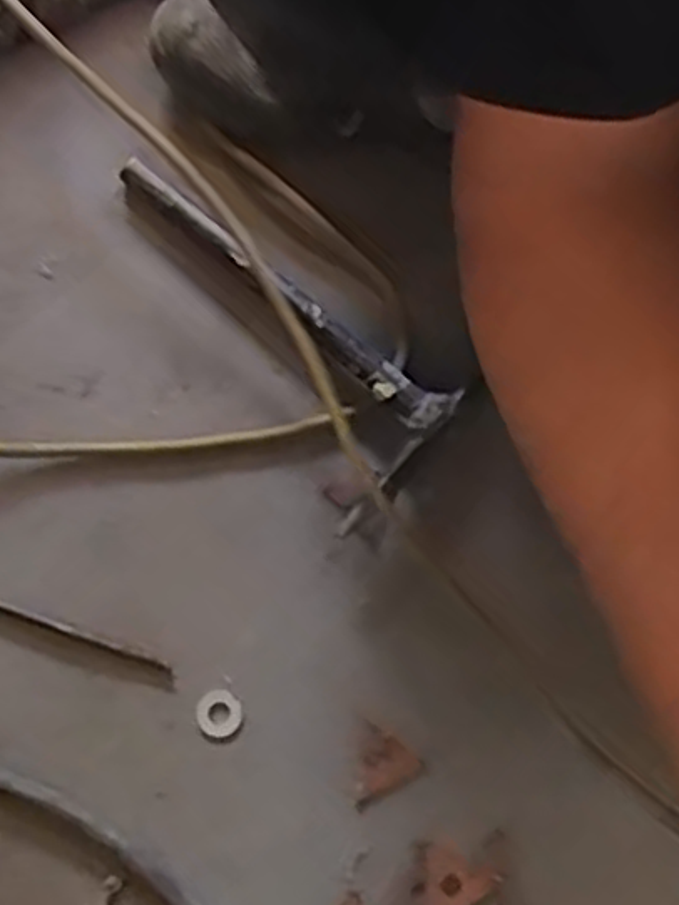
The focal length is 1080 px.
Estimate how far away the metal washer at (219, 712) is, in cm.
57.7
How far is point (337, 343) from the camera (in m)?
0.598
